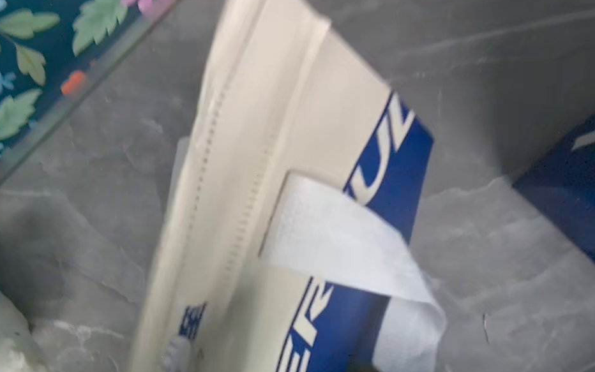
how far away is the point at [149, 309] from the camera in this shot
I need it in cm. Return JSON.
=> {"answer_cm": 7.6}
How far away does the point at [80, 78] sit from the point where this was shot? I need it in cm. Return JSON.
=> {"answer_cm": 40.2}
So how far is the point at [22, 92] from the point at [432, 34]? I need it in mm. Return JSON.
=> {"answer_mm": 375}
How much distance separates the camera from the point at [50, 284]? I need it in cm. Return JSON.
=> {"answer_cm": 38.6}
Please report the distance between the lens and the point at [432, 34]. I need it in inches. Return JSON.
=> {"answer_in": 13.5}
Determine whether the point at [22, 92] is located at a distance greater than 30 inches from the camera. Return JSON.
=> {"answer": false}
